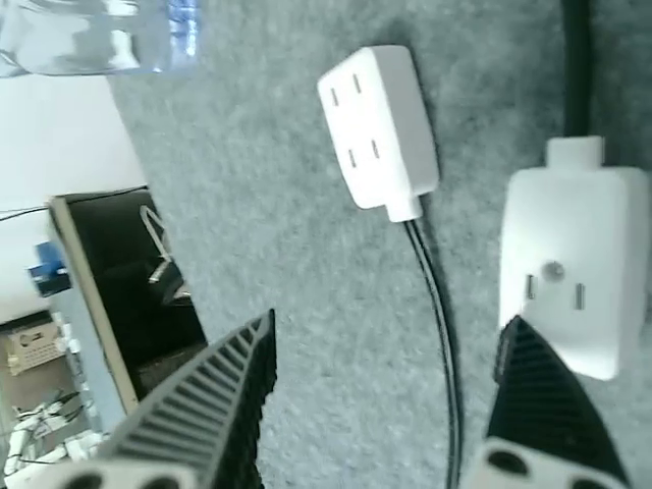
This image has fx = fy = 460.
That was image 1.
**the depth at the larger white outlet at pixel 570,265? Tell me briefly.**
119 mm or so.

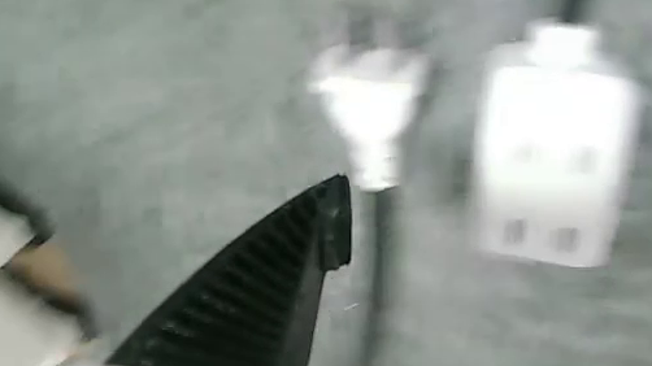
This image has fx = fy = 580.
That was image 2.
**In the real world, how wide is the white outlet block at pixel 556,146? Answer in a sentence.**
I'd estimate 38 mm.

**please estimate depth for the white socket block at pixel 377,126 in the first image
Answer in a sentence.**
The depth is 150 mm.

